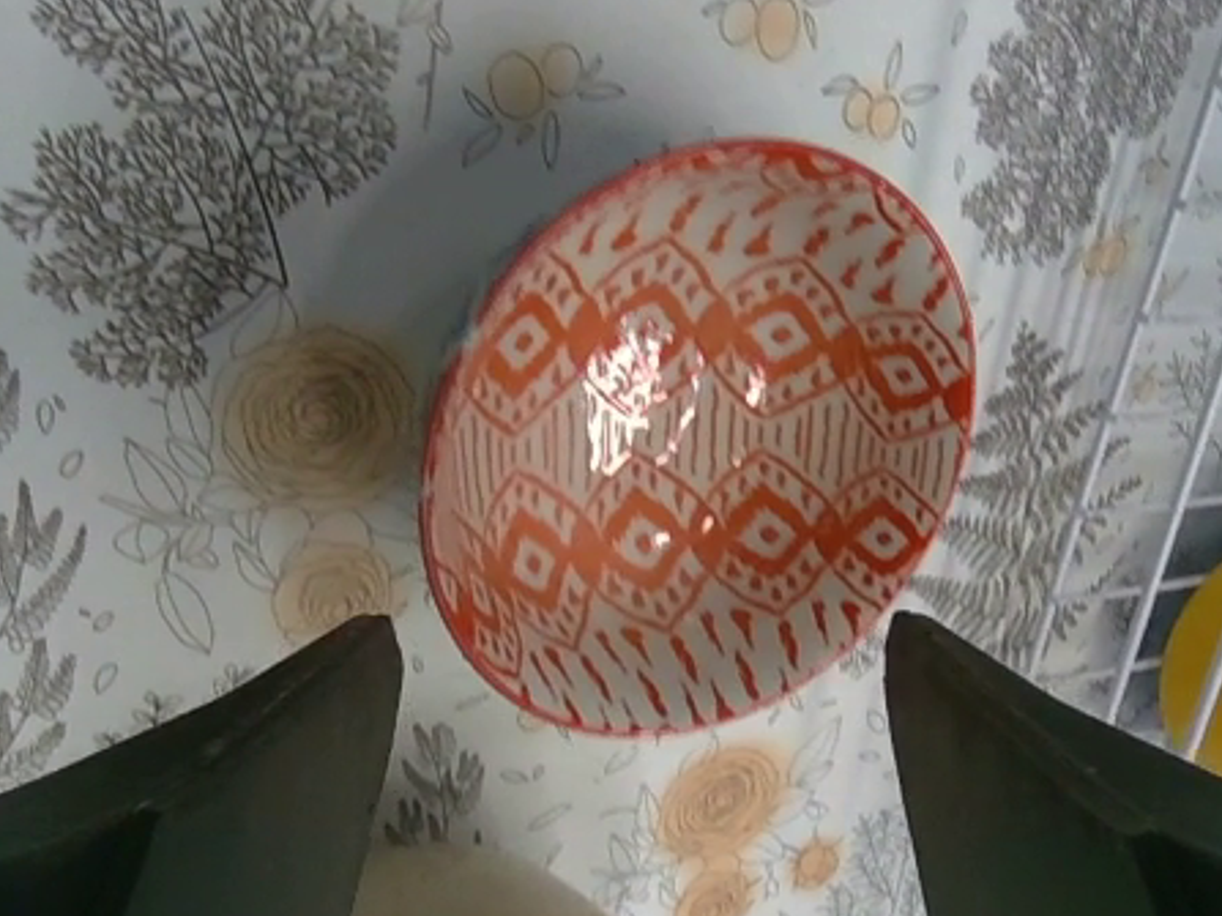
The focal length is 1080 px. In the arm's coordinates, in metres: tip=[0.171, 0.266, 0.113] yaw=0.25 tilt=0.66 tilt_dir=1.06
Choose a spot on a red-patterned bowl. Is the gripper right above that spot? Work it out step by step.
Red-patterned bowl: pixel (698, 430)
Where the gripper would land: (458, 455)
Gap right in the image ≈ 0.060 m
Gap up in the image ≈ -0.008 m (measured parallel to the ground, though from here the point appears above the landing spot)
Image right, in the arm's axes = (cos(yaw), sin(yaw)) = (cos(0.25), sin(0.25)) = (0.969, 0.247)
Image up, in the arm's axes = (-sin(yaw), cos(yaw)) = (-0.247, 0.969)
Move = gap right · image right + gap up · image up = 0.060 · (0.969, 0.247) + (-0.008) · (-0.247, 0.969) = (0.060, 0.007) m
Target = tip + move = (0.171, 0.266) + (0.060, 0.007) = (0.231, 0.273) m
Length of the move = √(0.060² + 0.007²) = 0.060 m
Lined up (within 0.02 m)? 0.060 ≥ 0.02, so no
